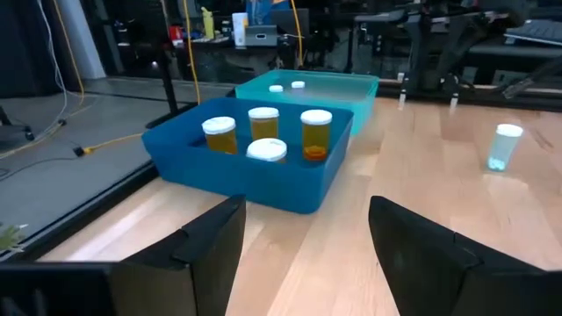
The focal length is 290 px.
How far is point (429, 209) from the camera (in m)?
0.33
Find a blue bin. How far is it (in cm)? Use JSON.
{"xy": [287, 185], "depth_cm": 30.9}
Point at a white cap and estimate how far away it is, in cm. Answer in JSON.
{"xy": [221, 124], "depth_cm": 39.4}
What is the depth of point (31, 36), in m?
3.02
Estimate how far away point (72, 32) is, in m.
3.47
